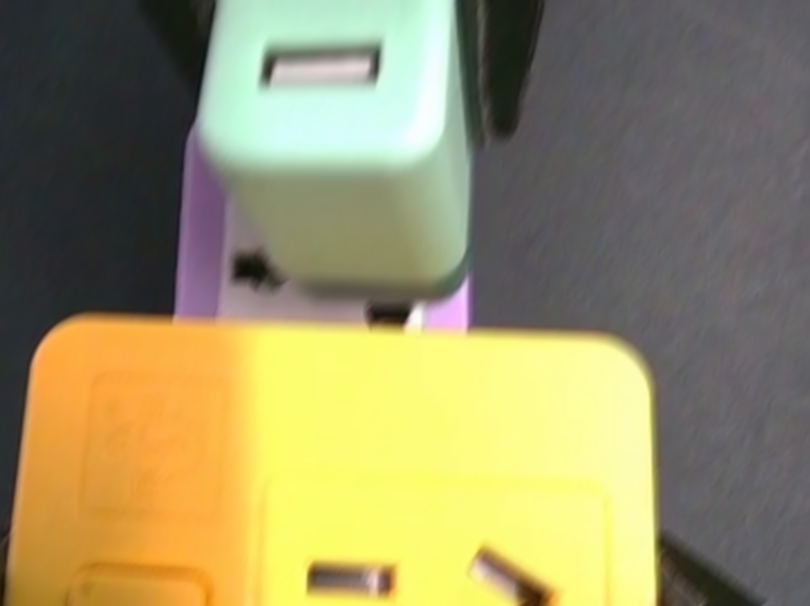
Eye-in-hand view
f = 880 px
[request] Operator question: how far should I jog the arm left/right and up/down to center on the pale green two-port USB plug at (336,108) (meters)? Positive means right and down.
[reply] 0.001, -0.049
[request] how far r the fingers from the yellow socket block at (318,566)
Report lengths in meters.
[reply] 0.019
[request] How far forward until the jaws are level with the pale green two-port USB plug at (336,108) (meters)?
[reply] 0.014
